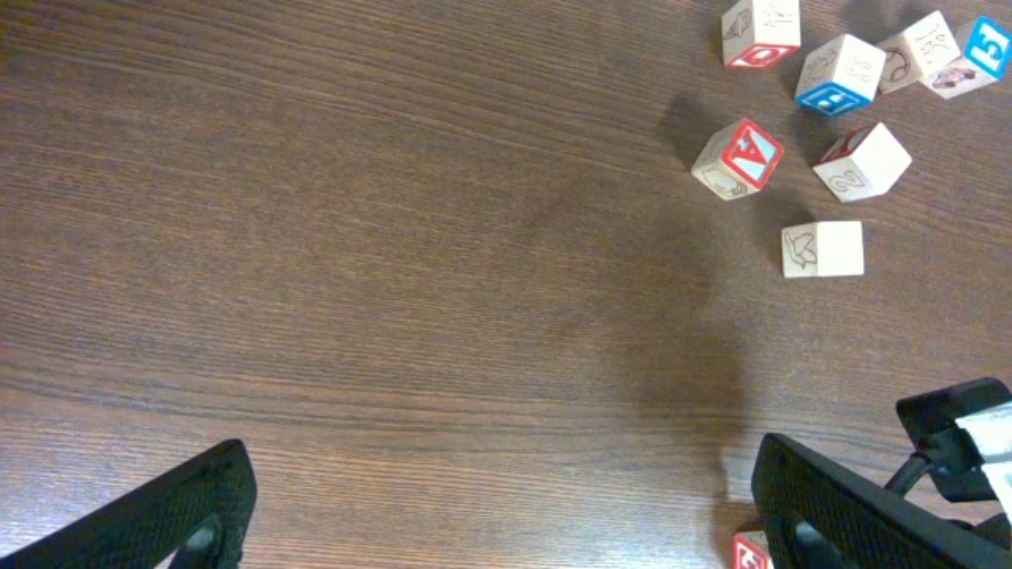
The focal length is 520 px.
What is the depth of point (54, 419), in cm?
24.0
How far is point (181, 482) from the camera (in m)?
0.075
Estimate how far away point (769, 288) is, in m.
0.312
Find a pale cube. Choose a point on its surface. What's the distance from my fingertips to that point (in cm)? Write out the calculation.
Where the fingertips would meet: pixel (502, 467), depth: about 9.5 cm
Pale cube: pixel (824, 245), depth: about 28.5 cm
Forward = object depth - fingertip depth = 28.5 - 9.5 = 19.0 cm
Right of the fingertips: about 17.8 cm
Down from the fingertips: about -5.6 cm
Distance = sqrt(forward^2 + right^2 + down^2) = sqrt(19.0^2 + 17.8^2 + (-5.6)^2) = 26.6 cm
